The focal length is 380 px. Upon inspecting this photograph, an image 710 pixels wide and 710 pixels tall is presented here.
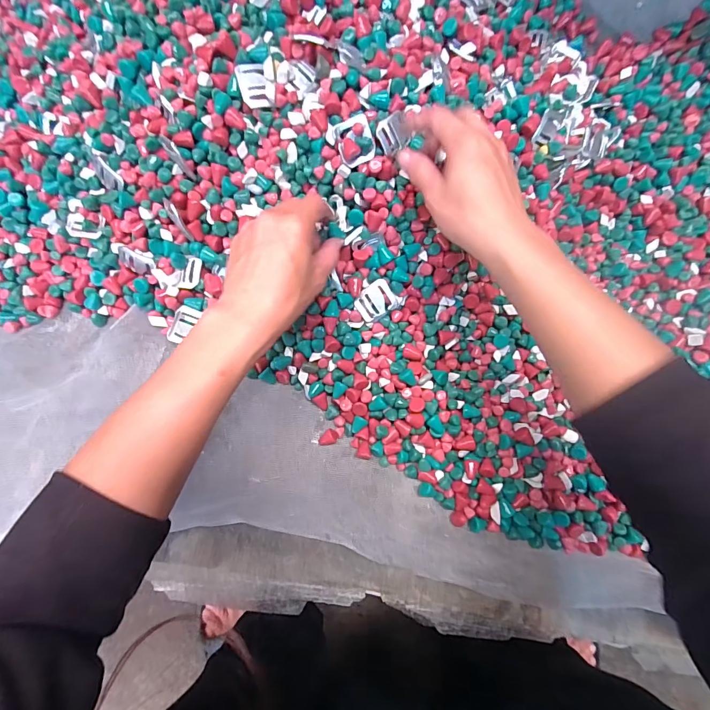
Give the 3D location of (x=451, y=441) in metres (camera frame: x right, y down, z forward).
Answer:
(0.090, 0.081, 0.356)

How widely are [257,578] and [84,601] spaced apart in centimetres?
16.7

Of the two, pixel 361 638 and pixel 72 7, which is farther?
pixel 361 638

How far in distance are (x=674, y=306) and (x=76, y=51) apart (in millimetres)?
607

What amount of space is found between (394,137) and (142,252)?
0.813 ft

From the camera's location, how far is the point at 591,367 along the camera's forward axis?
0.218 metres

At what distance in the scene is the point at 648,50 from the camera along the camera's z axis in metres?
0.415

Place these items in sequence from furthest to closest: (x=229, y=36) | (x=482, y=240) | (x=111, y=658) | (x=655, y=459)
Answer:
(x=111, y=658) > (x=229, y=36) > (x=482, y=240) > (x=655, y=459)

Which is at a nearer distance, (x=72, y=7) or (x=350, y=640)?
(x=72, y=7)

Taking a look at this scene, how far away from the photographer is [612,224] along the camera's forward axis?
1.336ft

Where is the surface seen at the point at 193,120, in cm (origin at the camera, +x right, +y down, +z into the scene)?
(-13.3, -19.2, 31.2)

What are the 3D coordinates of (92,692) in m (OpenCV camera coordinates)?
(-0.129, 0.166, 0.188)

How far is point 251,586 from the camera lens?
13.58 inches

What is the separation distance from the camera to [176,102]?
306 mm

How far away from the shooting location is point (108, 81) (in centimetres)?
32.6

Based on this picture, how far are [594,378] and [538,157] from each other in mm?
259

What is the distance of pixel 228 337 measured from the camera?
249 mm

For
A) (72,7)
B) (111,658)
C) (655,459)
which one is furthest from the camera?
(111,658)

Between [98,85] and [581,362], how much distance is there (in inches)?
17.24

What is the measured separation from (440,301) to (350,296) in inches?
3.45

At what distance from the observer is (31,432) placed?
31.9 cm

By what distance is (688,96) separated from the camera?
408 millimetres

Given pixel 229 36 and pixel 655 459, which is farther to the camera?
pixel 229 36
